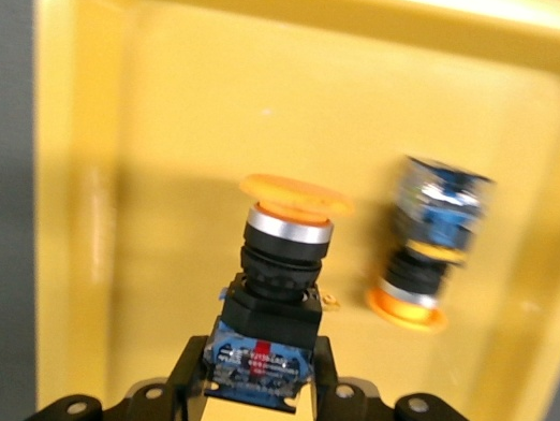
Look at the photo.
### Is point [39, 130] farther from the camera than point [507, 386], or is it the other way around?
point [507, 386]

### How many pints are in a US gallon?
8 pints

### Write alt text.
A black gripper holds an orange-capped push button over a yellow tray, with another button nearby.

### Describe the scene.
A black gripper holds a push-button switch with an orange cap, a silver ring and a black and blue body. A second, similar switch lies blurred to the right with its cap pointing down. Behind them is a yellow tray with raised edges, and a dark grey surface shows at the left.

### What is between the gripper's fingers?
A push-button switch

